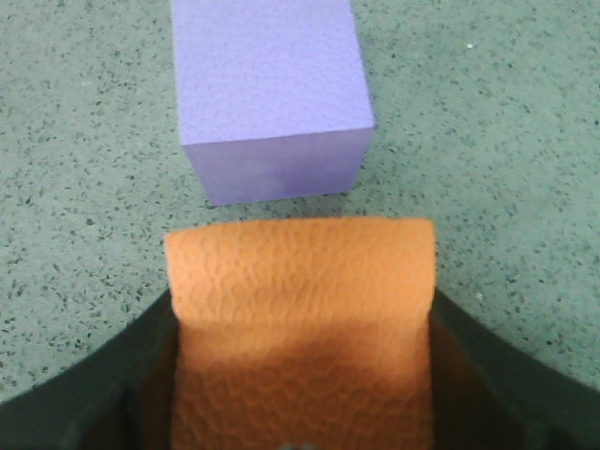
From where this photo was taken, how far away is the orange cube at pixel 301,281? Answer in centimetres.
9.6
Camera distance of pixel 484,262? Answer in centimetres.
18.9
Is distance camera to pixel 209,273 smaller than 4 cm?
No.
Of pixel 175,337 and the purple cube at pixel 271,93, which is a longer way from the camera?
purple cube at pixel 271,93
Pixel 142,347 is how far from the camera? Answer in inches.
3.3
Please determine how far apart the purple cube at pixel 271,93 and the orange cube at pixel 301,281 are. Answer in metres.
0.071
